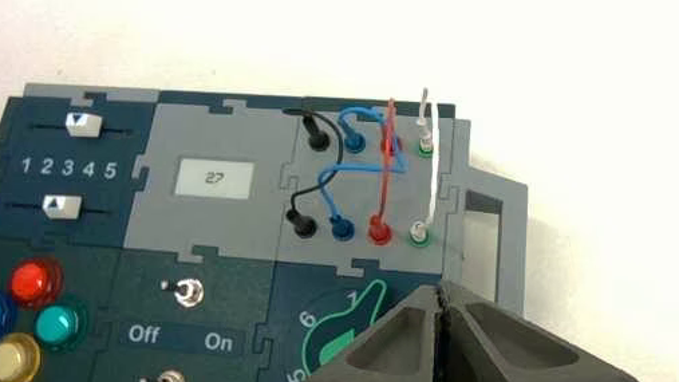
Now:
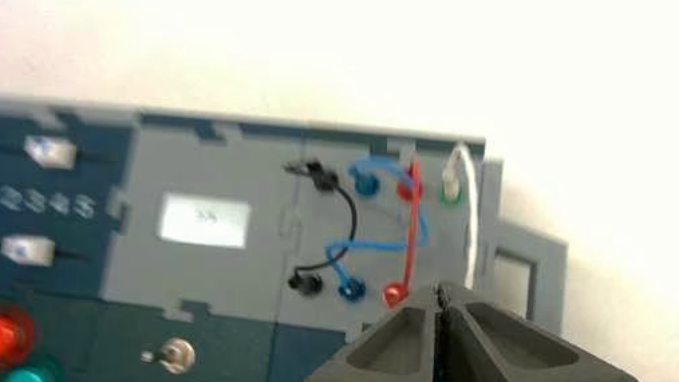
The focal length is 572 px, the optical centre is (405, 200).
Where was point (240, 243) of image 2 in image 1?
[245, 196]
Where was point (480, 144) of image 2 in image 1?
[449, 105]
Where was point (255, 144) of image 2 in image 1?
[257, 114]
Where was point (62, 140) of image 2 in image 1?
[89, 113]
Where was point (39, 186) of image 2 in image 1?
[70, 154]
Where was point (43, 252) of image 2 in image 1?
[72, 207]
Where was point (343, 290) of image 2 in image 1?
[334, 230]
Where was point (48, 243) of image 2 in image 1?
[77, 200]
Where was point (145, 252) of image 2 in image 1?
[162, 206]
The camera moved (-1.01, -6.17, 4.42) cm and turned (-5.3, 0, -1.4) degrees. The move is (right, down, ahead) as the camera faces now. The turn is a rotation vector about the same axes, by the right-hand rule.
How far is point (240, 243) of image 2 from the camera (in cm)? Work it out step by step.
Match in image 1: (245, 196)
Lens distortion: small
Without the rotation = (245, 196) rotated by (5.3, 0, 1.4) degrees = (245, 139)
Disparity in y = 139 - 243 = -104 px
Pixels from centre = 139 - 200 = -61 px
Depth = (focal length × move down - pixels from centre × move ahead) / disparity = (572 × (-6.17) - (-61) × 4.42) / (-104) = (-3529.24 - (-269.62)) / (-104) = -3259.62 / (-104) = 31.3 cm
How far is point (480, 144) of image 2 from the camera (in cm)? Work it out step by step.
Match in image 1: (449, 105)
Lens distortion: small
Without the rotation = (449, 105) rotated by (5.3, 0, 1.4) degrees = (453, 51)
Disparity in y = 51 - 144 = -93 px
Pixels from centre = 51 - 200 = -149 px
Depth = (focal length × move down - pixels from centre × move ahead) / disparity = (572 × (-6.17) - (-149) × 4.42) / (-93) = (-3529.24 - (-658.58)) / (-93) = -2870.66 / (-93) = 30.9 cm
